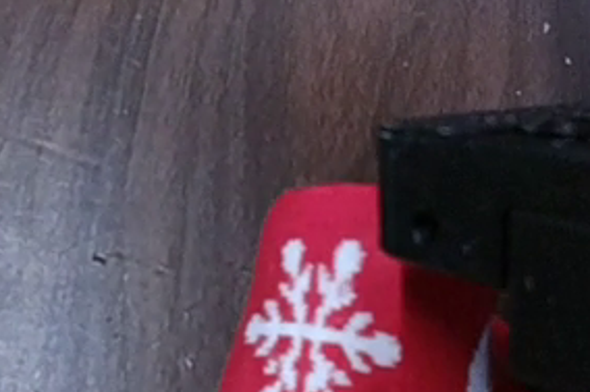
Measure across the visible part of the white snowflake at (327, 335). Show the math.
Actual size ~ 1.9 cm
Opposite edges: (245, 333), (395, 338)
Apparent size = sqrt((395 - 245)**2 + (338 - 333)**2) = 150 px
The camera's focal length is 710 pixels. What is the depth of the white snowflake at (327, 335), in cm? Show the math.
Depth = focal length * actual size / apparent size = 710 * 1.9 / 150 = 9.0 cm
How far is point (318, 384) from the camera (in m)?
0.082
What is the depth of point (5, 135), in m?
0.126
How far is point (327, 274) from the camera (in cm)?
8.6
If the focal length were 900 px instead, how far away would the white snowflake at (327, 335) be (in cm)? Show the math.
Depth = focal length * actual size / apparent size = 900 * 1.9 / 150 = 11.4 cm
